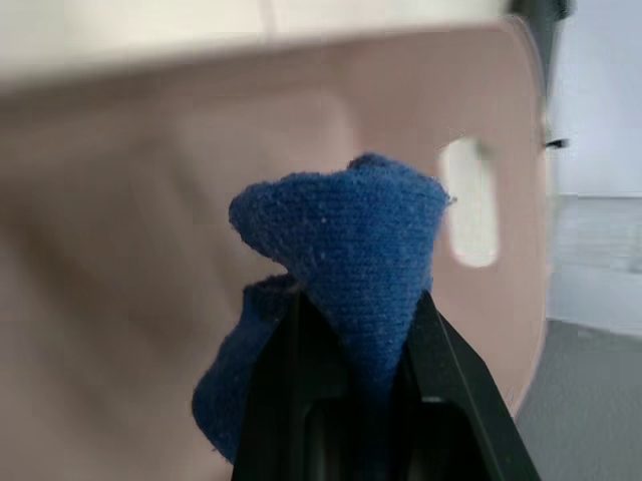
Operator: Is point (626, 375) more distant from the camera than 30 inches?
A. Yes
B. No
Robot: B. No
Operator: Check the photo: how much farther is point (628, 372) than point (341, 242)?
A. 9.4 inches
B. 15.0 inches
Robot: B. 15.0 inches
Operator: Camera distance of point (441, 347)?
A. 2.4 inches
B. 1.3 inches
C. 0.7 inches
Robot: A. 2.4 inches
Operator: Relative to the camera, is point (629, 345) nearer than point (353, 376)?
A. Yes
B. No
Robot: B. No
Operator: What is the distance between point (626, 375) and point (629, 345), measured point to point?
A. 2.8 inches
B. 2.0 inches
Robot: B. 2.0 inches
Operator: Checking: how far is point (613, 373) from my camera right now?
A. 17.6 inches
B. 8.5 inches
Robot: A. 17.6 inches
Operator: I need the actual distance from point (613, 373) to point (441, 347), not the on-screen one.
A. 96.7 inches
B. 44.4 inches
C. 20.4 inches
D. 9.4 inches
Robot: C. 20.4 inches
Operator: Estimate the distance that separates point (353, 376) and point (628, 372).
A. 61.7 inches
B. 20.9 inches
C. 30.0 inches
D. 43.0 inches
Robot: B. 20.9 inches
